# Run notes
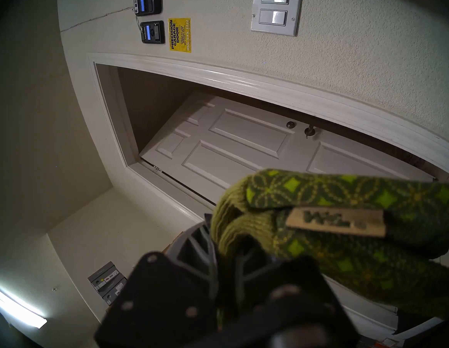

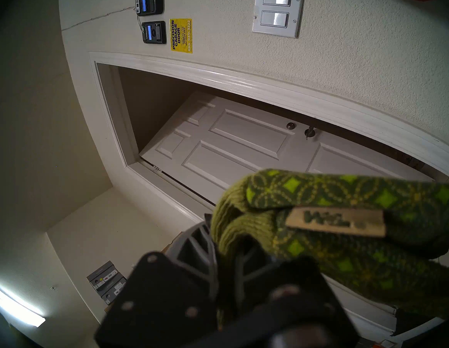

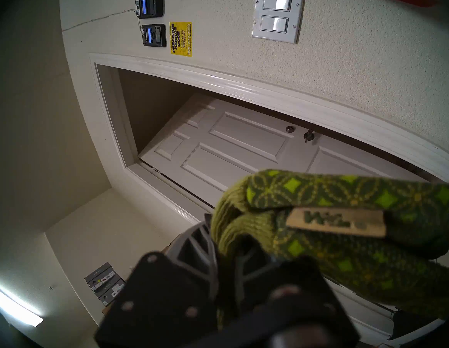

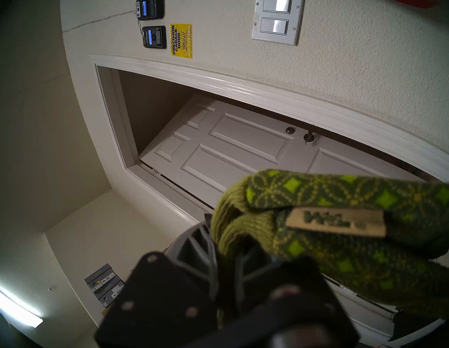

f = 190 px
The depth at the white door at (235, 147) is 1.345 metres.
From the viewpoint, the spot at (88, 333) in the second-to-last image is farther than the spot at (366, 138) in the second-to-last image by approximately 1.301 metres.
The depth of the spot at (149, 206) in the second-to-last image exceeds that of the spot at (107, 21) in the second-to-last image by 0.871 metres.
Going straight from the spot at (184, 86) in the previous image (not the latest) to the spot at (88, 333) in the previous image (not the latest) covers 2.924 metres.
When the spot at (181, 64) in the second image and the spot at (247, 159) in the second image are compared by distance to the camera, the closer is the spot at (181, 64) in the second image.
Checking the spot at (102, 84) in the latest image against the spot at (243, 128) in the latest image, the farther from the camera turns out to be the spot at (243, 128) in the latest image.
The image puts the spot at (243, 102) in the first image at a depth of 1.522 metres.
